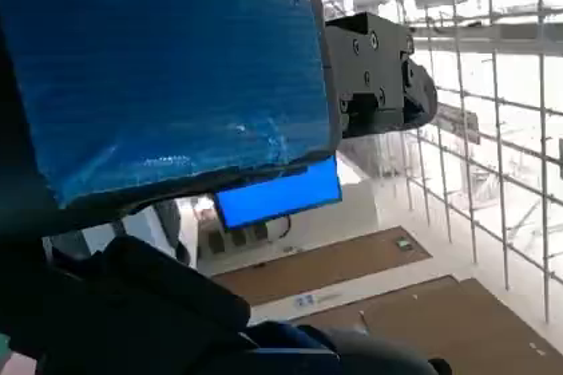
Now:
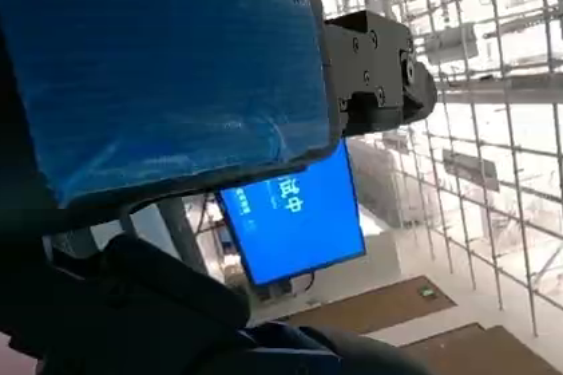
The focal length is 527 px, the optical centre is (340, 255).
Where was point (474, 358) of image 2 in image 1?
[446, 309]
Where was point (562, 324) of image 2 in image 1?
[533, 278]
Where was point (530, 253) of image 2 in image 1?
[506, 208]
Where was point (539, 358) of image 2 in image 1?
[509, 311]
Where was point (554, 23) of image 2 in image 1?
out of view
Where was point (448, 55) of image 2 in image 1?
out of view
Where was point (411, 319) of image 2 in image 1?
[386, 269]
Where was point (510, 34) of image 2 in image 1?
out of view
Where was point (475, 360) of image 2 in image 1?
[447, 311]
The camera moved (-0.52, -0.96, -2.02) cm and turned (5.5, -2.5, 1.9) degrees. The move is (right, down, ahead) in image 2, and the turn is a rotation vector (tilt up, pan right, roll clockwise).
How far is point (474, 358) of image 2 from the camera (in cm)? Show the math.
Match in image 1: (446, 309)
Lens distortion: small
Corrected for the turn = (446, 309) rotated by (-5.5, 2.5, -1.9) degrees = (475, 358)
Parallax in x = 475 - 474 = 1 px, too small to triangulate
Depth ~ 362.9 cm
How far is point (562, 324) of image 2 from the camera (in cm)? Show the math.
Match in image 1: (533, 278)
Lens distortion: small
Corrected for the turn = (533, 278) rotated by (-5.5, 2.5, -1.9) degrees = (563, 323)
Parallax in x = 563 - 562 = 1 px, too small to triangulate
Depth ~ 381.4 cm
